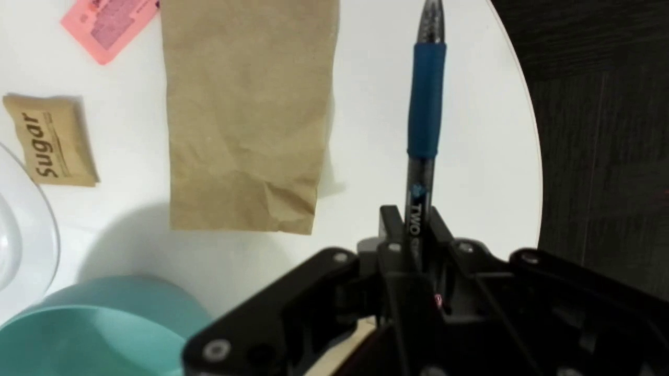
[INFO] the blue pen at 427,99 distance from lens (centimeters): 13.8
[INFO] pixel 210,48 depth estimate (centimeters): 23.9
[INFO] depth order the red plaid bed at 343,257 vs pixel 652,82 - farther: not in the image
